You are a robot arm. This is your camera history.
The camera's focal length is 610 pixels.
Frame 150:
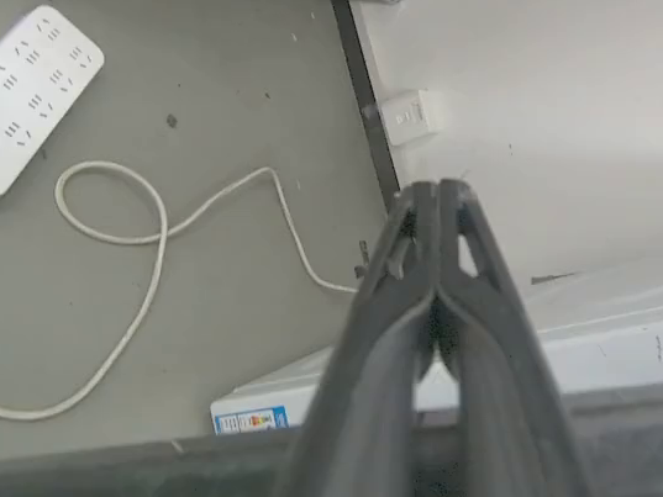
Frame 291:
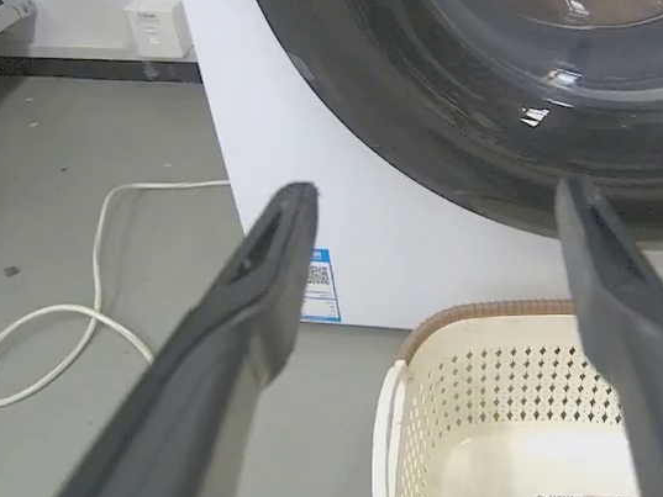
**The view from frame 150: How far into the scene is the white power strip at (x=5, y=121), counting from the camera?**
The distance from the camera to the white power strip at (x=5, y=121) comes out to 27.0 inches.

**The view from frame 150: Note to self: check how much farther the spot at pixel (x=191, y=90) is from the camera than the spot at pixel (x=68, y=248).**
Depth-wise, the spot at pixel (x=191, y=90) exceeds the spot at pixel (x=68, y=248) by 7.5 inches.

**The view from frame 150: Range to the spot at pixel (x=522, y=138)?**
In camera coordinates, the spot at pixel (x=522, y=138) has a depth of 44.3 inches.

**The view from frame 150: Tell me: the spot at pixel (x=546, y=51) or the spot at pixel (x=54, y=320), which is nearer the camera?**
Of the two, the spot at pixel (x=546, y=51) and the spot at pixel (x=54, y=320), the one nearest the camera is the spot at pixel (x=54, y=320).

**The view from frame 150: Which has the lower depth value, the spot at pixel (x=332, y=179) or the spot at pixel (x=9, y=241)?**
When the spot at pixel (x=332, y=179) and the spot at pixel (x=9, y=241) are compared by distance to the camera, the closer is the spot at pixel (x=9, y=241).

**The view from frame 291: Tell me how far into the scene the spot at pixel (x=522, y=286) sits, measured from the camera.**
The scene depth at the spot at pixel (x=522, y=286) is 22.1 inches.

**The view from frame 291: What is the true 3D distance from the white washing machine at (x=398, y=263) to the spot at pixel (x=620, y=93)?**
Between the white washing machine at (x=398, y=263) and the spot at pixel (x=620, y=93), the distance is 10.4 inches.

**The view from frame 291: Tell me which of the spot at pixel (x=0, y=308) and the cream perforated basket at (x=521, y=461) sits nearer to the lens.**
Of the spot at pixel (x=0, y=308) and the cream perforated basket at (x=521, y=461), the one in front from the camera's view is the cream perforated basket at (x=521, y=461).

